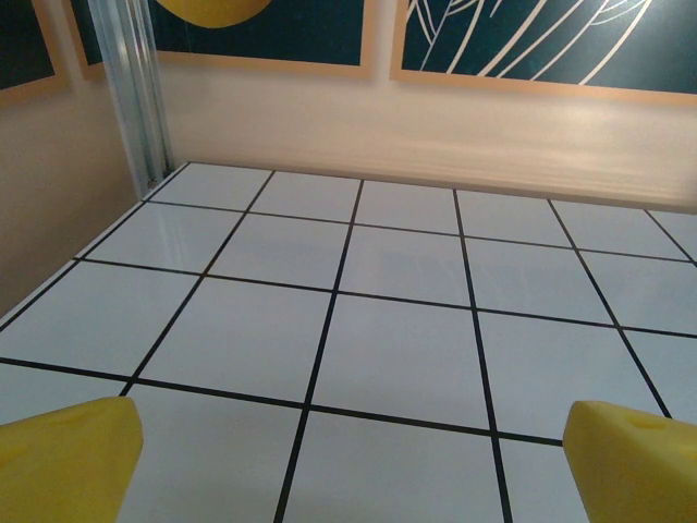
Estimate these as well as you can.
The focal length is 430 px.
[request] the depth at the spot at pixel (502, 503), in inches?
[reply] approximately 7.6 in
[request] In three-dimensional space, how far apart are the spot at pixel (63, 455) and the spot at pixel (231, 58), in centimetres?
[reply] approximately 44.9 cm
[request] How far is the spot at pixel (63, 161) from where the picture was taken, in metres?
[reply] approximately 0.376 m
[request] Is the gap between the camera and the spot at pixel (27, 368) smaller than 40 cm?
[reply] yes
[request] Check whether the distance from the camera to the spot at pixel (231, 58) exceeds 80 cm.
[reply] no
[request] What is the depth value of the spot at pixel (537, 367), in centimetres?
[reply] approximately 26.0 cm
